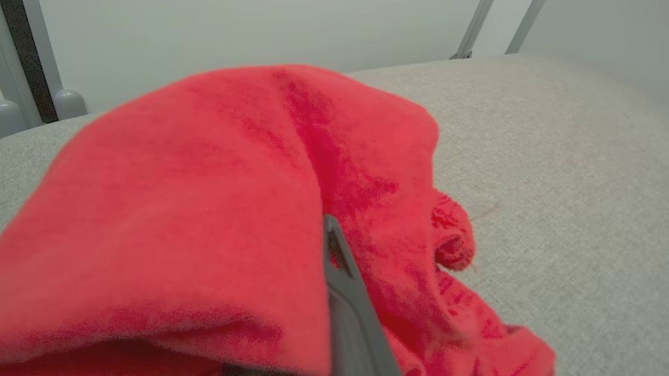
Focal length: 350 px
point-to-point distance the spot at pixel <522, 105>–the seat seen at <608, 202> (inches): 6.4
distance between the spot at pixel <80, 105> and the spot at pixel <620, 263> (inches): 26.3
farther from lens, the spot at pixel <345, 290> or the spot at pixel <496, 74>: spot at pixel <496, 74>
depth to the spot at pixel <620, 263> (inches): 9.6
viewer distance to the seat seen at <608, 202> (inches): 11.7
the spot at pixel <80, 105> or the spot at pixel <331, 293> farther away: spot at pixel <80, 105>
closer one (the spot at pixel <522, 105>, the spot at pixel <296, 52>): spot at pixel <522, 105>
